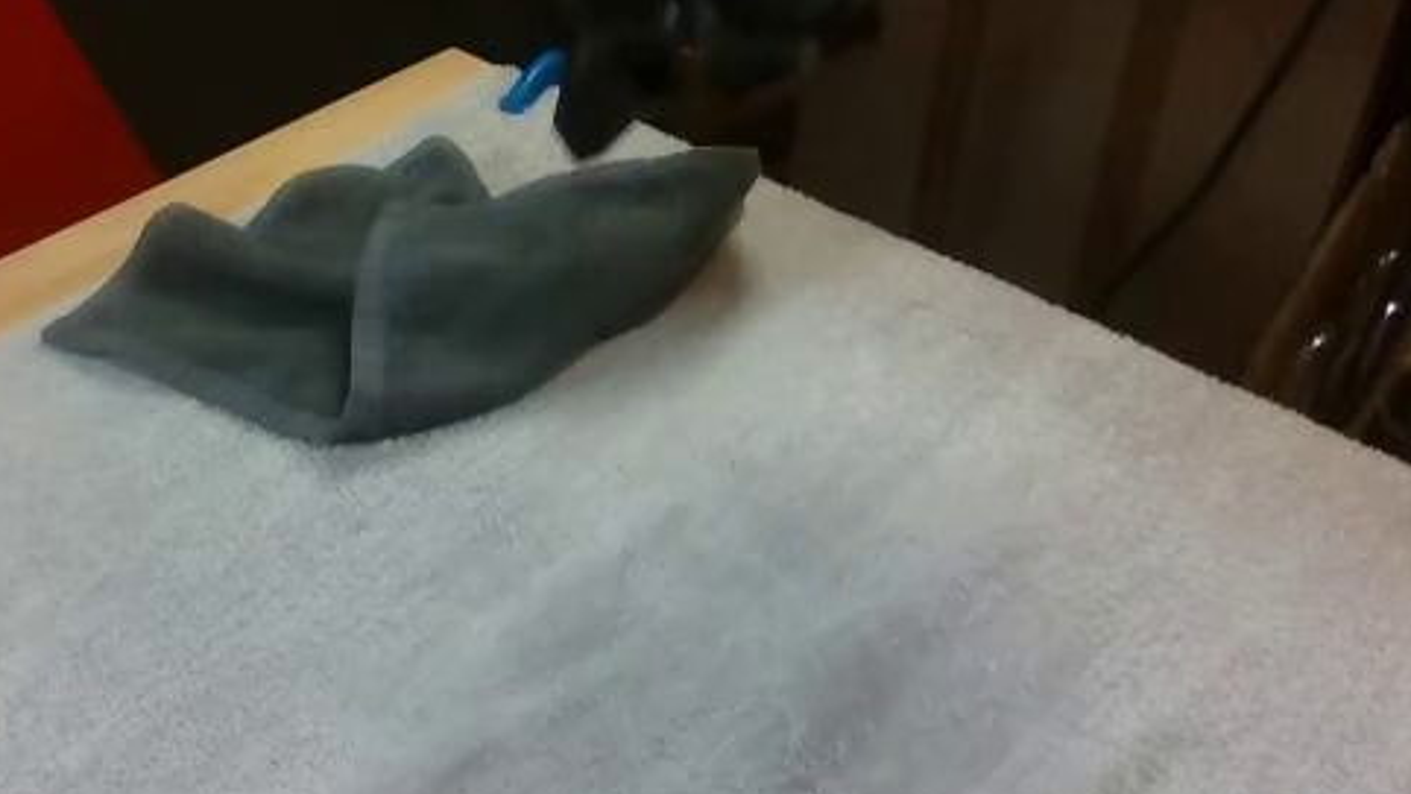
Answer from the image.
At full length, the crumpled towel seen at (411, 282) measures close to 22.6 cm.
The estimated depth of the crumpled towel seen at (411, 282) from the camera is 57.5 cm.
